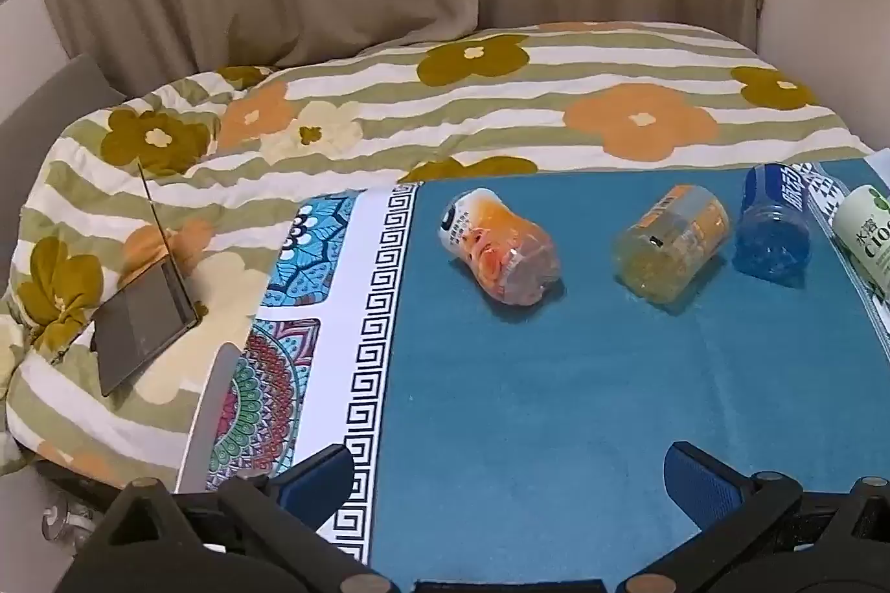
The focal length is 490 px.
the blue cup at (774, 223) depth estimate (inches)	12
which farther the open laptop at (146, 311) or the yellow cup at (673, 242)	open laptop
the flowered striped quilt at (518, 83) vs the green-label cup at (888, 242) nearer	green-label cup
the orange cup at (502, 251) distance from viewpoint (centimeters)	32
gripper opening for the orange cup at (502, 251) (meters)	0.05
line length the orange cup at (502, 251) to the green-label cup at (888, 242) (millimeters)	317
